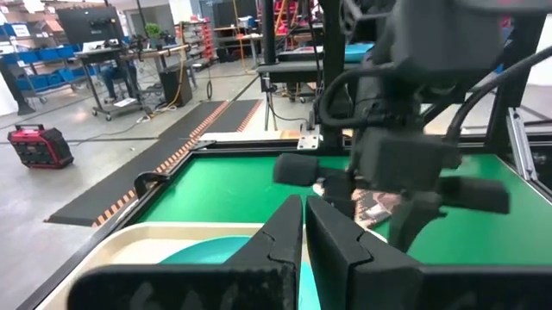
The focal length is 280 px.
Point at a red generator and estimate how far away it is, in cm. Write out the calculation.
Location: (39, 143)
Opposite edges: (14, 146), (68, 146)
Size in pixels = 68 - 14 = 54 px
Actual size ≈ 51.4 cm
Depth = focal length * actual size / size in pixels = 280 * 51.4 / 54 = 266.5 cm
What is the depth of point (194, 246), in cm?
38.7
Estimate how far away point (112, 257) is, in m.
0.45
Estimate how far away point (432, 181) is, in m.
0.18
